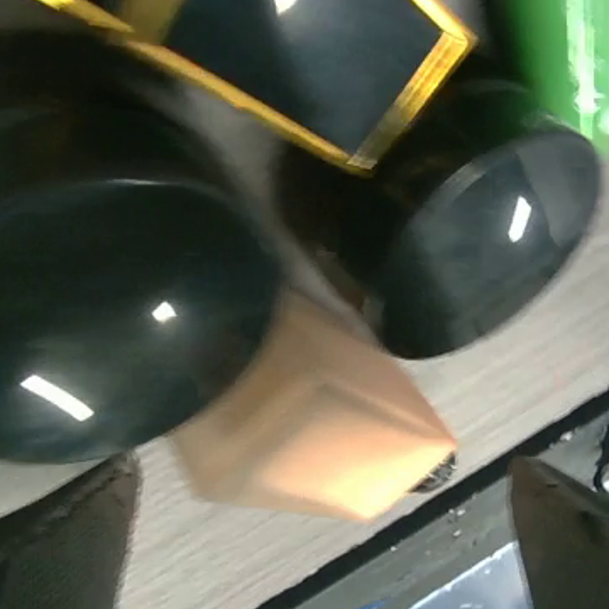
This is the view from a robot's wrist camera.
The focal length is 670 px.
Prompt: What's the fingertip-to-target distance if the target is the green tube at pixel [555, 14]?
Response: About 3.7 inches

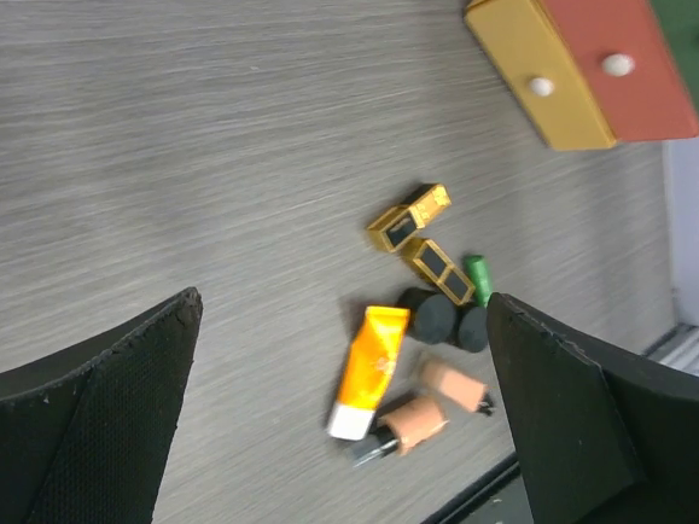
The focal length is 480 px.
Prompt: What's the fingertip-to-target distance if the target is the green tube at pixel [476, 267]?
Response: About 12.8 inches

